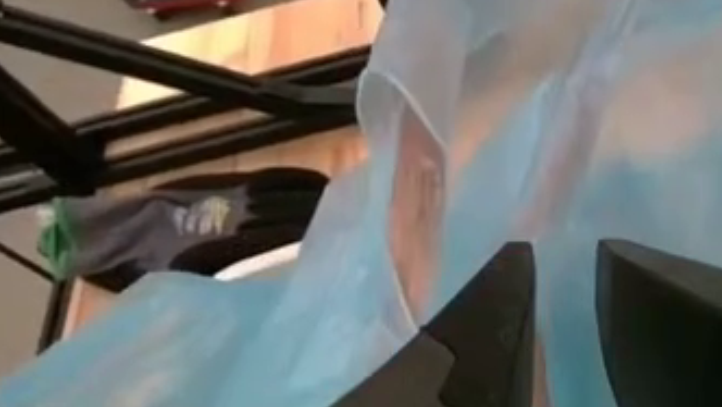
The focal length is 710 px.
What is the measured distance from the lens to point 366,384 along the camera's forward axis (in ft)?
0.23

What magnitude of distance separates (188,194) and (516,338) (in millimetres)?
558

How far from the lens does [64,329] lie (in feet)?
2.07

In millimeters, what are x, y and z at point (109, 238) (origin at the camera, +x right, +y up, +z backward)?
(-192, -25, -604)

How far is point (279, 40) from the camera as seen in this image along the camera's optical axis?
72.8 cm

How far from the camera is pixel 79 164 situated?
67.5 centimetres

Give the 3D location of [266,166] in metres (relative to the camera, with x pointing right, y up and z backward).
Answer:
(-0.078, 0.033, -0.639)

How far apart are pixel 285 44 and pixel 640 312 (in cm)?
67.5

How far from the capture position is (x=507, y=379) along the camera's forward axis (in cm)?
6.8

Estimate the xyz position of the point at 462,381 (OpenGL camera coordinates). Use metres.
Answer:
(0.010, -0.017, -0.067)

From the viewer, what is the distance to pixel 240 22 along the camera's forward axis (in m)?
0.76

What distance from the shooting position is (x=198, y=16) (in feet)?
6.97

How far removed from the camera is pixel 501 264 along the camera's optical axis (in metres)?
0.10

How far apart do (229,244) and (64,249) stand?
135mm

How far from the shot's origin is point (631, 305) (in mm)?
79
